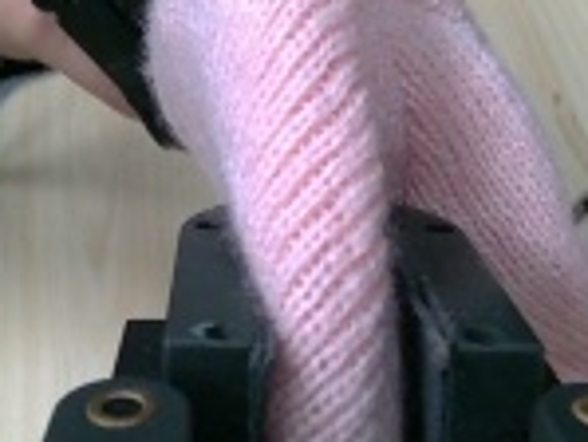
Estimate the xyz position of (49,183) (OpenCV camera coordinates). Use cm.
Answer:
(-12.3, -1.9, 42.2)

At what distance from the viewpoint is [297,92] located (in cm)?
8.7

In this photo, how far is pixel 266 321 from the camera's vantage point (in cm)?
8.4

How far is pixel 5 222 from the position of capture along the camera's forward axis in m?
0.41

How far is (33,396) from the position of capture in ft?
1.16

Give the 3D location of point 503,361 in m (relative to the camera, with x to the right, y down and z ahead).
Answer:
(0.018, 0.012, 0.076)

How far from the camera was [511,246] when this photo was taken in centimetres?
12.6

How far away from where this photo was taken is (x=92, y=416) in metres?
0.07

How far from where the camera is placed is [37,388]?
0.35 meters

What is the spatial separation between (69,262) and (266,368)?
0.33 metres

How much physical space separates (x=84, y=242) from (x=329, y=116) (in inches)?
12.80

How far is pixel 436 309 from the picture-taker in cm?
8.4

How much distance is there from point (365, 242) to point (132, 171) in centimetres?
33.9

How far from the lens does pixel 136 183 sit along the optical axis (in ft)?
1.34

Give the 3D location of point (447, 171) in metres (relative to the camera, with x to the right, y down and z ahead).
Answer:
(0.023, -0.007, 0.130)
